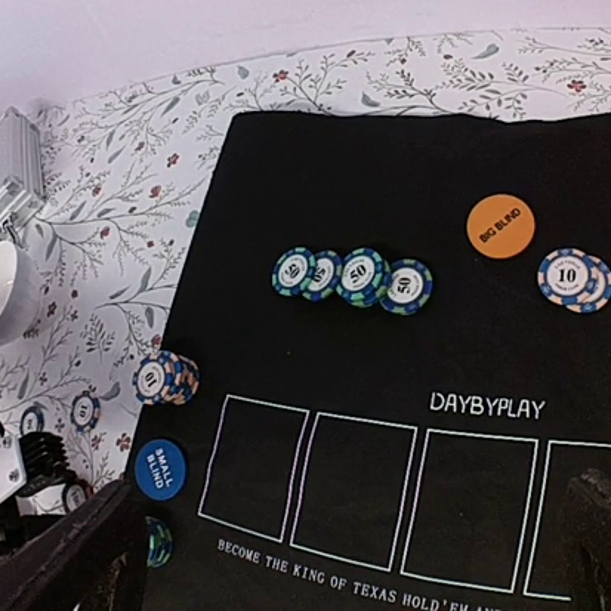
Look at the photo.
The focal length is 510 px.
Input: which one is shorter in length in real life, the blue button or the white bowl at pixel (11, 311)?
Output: the blue button
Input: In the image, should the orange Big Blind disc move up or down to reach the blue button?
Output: down
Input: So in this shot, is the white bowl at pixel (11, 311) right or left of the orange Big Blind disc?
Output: left
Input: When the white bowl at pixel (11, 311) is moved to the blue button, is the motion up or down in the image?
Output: down
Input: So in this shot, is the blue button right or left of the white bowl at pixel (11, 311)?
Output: right
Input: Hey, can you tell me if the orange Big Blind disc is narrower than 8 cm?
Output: yes
